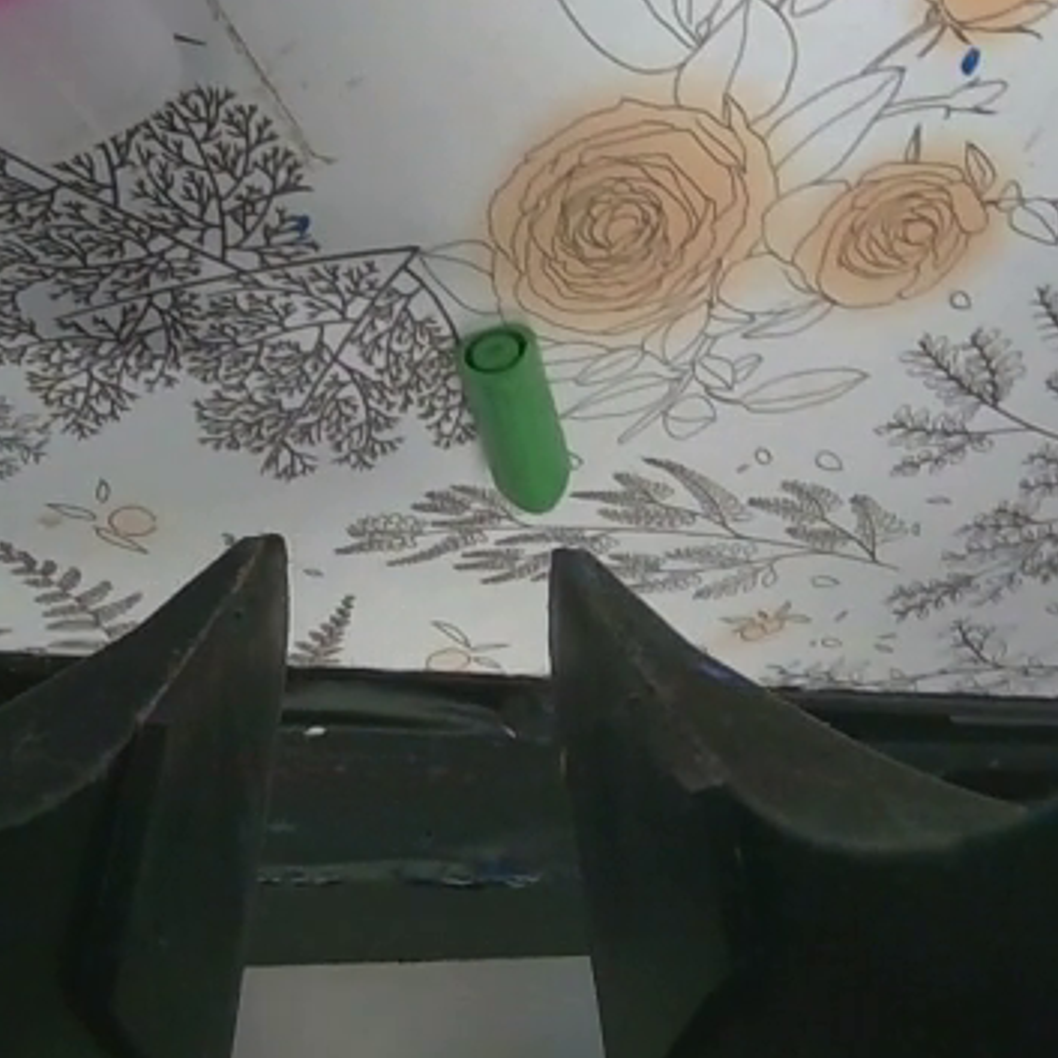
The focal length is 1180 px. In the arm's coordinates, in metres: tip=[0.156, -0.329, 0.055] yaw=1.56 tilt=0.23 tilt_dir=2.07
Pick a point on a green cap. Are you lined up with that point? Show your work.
Green cap: pixel (511, 400)
Spot straight below the gripper: (365, 379)
Offset right in the image ≈ 0.020 m
Offset up in the image ≈ -0.001 m
Image right, in the arm's axes = (cos(yaw), sin(yaw)) = (cos(1.56), sin(1.56)) = (0.011, 1.000)
Image up, in the arm's axes = (-sin(yaw), cos(yaw)) = (-1.000, 0.011)
Move = offset right × image right + offset up × image up = 0.020 × (0.011, 1.000) + (-0.001) × (-1.000, 0.011) = (0.001, 0.020) m
New position = tip + move = (0.156, -0.329) + (0.001, 0.020) = (0.157, -0.309) m
Distance to move = √(0.001² + 0.020²) = 0.02002 m
Lined up (within 0.02 m)? 0.02002 ≥ 0.02, so no
